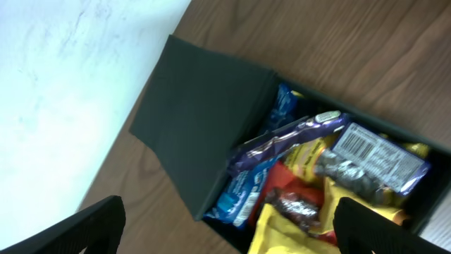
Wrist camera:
### If the white barcode packet at (x=389, y=163) were knocked directly away from the yellow snack packet at (x=279, y=237), would it slide toward the right or left edge of the picture?
right

### If the image were rotated 180 degrees, which side of the white barcode packet at (x=389, y=163) would the yellow snack packet at (x=279, y=237) be on, left or right?
right

